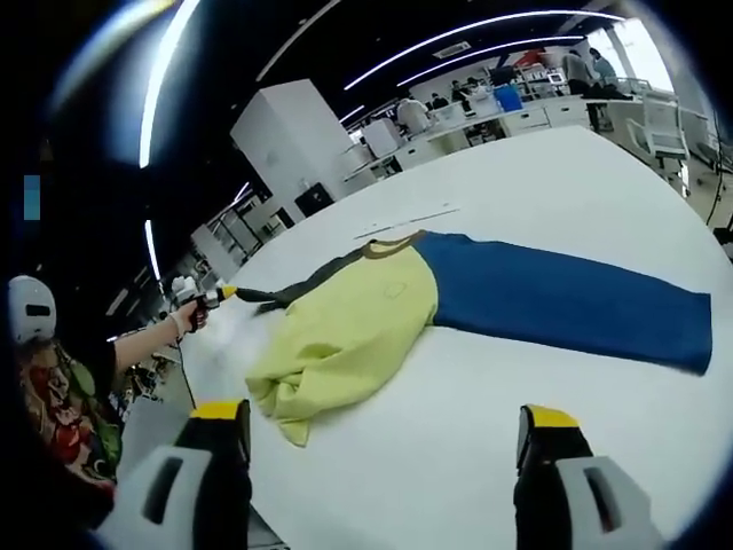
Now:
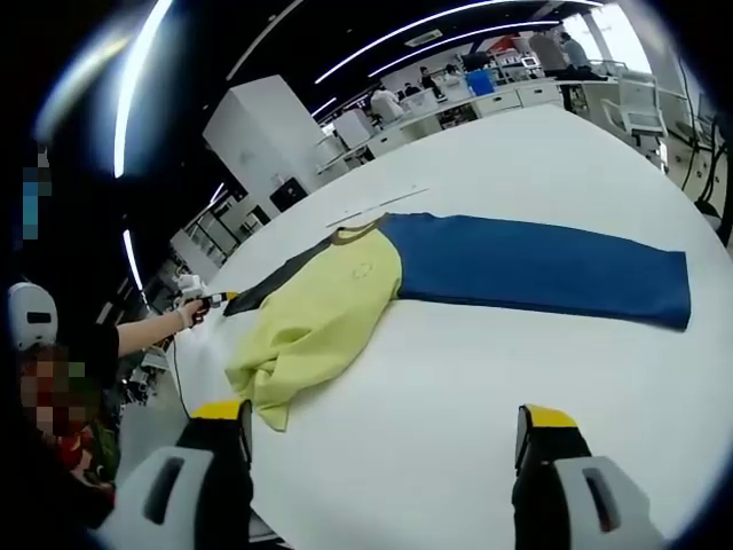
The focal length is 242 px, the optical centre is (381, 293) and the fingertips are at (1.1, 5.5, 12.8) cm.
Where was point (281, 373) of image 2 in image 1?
[307, 390]
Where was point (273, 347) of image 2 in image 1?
[298, 360]
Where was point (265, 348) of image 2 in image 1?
[289, 361]
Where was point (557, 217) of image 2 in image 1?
[588, 250]
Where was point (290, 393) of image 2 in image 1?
[313, 410]
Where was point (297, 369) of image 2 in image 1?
[323, 388]
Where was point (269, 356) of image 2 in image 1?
[294, 370]
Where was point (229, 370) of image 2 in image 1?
[250, 379]
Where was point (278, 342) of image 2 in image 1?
[304, 355]
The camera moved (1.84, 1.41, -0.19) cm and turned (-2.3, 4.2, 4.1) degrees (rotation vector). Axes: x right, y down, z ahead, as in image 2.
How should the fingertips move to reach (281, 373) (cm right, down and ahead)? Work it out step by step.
In image 1: (307, 390)
Lens distortion: too large to triangulate
Depth ~ 23.6 cm
Right of the camera ~ -10.8 cm
Down from the camera ~ 8.7 cm
Offset = (right, down, depth) - fingertips = (-10.8, 8.7, 23.6) - (1.1, 5.5, 12.8) = (-11.9, 3.2, 10.8) cm
Between the fingers? no
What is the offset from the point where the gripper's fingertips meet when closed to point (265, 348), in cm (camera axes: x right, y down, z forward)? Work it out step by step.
In image 1: (289, 361)
Lens distortion: small
Corrected for the turn = (289, 361) rotated by (2.3, -4.2, -4.1) degrees = (274, 360)
Disparity in y = 360 - 348 = 12 px
Pixels from centre = 360 - 293 = 67 px
Depth = (focal length * move down - pixels from centre * move ahead) / disparity = (242 * 1.41 - 67 * (-0.19)) / 12 = (341.22 - (-12.73)) / 12 = 353.95 / 12 = 29.5 cm
Right of the camera ~ -15.9 cm
Down from the camera ~ 7.5 cm
Offset = (right, down, depth) - fingertips = (-15.9, 7.5, 29.5) - (1.1, 5.5, 12.8) = (-17.0, 2.0, 16.7) cm
Between the fingers? no
